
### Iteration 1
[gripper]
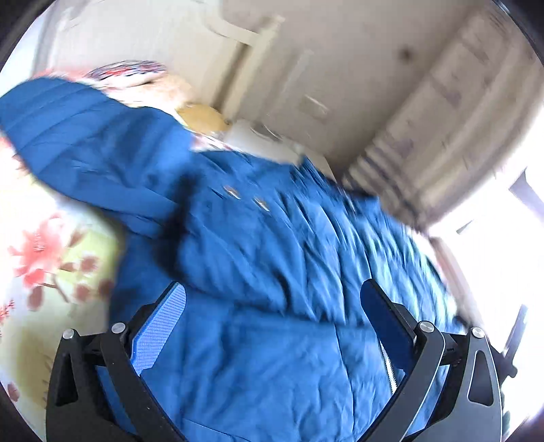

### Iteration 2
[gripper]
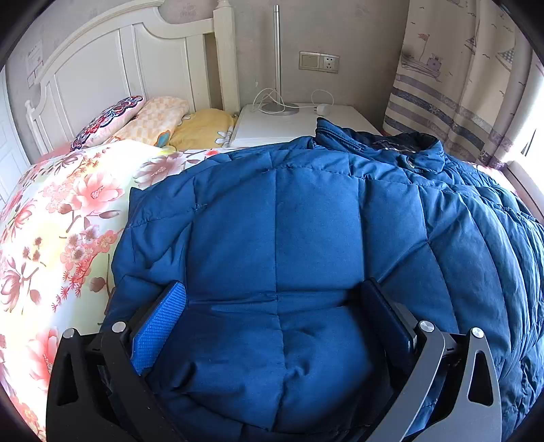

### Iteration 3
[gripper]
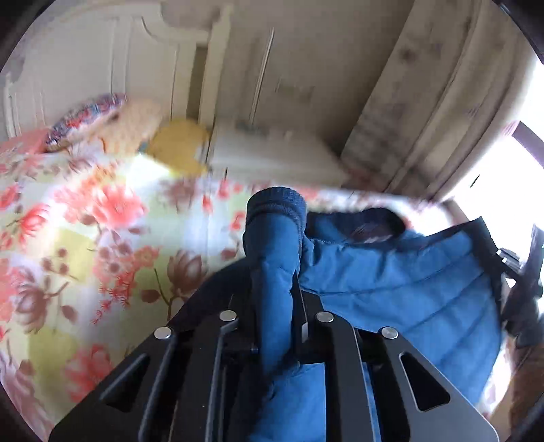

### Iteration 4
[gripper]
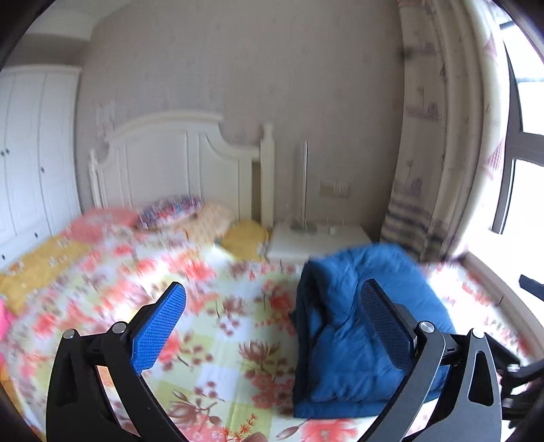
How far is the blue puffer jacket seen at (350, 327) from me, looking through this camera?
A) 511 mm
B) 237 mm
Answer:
B)
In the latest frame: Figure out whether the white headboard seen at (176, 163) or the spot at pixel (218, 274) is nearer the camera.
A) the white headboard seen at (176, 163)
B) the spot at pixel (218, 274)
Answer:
B)
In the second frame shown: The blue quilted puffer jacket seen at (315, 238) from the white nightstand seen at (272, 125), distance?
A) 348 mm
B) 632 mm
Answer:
B)
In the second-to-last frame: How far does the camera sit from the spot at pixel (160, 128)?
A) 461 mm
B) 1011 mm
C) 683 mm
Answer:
C)
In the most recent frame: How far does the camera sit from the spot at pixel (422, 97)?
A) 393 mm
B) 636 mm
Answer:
B)
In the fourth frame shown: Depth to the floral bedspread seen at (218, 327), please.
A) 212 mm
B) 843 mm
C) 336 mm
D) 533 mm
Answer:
C)
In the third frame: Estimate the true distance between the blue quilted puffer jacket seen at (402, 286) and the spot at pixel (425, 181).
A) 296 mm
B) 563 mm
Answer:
B)
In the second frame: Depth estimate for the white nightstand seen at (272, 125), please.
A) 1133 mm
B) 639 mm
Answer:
B)
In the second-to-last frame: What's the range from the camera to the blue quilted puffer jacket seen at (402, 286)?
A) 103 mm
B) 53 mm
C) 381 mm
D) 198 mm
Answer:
D)
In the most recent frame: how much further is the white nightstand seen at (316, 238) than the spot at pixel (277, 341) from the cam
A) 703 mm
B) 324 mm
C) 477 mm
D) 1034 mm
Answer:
A)
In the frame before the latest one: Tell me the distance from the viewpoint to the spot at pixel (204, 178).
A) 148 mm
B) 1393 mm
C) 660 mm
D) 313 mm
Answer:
D)
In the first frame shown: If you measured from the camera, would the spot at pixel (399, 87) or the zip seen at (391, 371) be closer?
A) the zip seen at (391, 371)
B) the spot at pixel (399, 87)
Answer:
A)
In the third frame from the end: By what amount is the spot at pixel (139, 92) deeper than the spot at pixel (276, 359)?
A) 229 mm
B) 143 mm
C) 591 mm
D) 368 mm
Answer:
C)
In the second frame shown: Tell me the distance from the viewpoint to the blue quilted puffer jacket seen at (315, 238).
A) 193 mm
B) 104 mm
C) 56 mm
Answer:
B)
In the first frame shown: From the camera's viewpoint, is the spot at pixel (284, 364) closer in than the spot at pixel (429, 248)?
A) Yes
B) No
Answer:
A)
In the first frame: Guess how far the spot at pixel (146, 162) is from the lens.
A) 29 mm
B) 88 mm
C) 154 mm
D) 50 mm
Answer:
C)
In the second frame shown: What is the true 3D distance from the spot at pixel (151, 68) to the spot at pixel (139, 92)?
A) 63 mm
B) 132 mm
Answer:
B)
